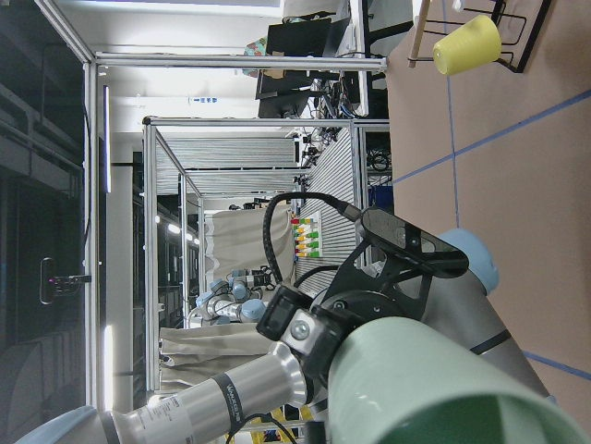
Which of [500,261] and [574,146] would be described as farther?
[500,261]

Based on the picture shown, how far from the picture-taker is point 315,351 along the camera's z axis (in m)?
0.266

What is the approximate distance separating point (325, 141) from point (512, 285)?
1.849 metres

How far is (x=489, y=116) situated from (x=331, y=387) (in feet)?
2.473

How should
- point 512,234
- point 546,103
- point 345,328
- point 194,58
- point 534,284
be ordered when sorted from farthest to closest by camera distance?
1. point 194,58
2. point 512,234
3. point 534,284
4. point 546,103
5. point 345,328

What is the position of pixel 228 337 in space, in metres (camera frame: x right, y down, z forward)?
(-0.296, 0.506, 1.855)

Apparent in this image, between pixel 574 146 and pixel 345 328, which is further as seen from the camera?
pixel 574 146

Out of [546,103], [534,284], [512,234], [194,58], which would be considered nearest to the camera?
[546,103]

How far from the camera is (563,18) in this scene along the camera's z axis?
629 millimetres

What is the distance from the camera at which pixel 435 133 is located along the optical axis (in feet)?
3.483

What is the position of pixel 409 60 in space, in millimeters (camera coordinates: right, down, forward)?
(204, -289, 771)

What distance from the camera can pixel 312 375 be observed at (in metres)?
0.269

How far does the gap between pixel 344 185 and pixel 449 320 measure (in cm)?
177.6

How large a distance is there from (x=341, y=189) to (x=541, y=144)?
153.9 centimetres

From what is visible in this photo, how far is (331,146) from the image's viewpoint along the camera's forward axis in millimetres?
2384

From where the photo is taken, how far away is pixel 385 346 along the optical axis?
0.209 m

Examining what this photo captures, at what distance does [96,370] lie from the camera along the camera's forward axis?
50.11 inches

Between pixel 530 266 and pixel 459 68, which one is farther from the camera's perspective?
pixel 530 266

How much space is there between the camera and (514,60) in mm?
743

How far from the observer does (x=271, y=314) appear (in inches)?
11.55

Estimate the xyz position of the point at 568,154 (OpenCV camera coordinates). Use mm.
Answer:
(405, -98, 634)

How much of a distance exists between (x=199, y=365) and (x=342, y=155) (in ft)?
3.955

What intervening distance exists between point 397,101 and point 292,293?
112.8cm
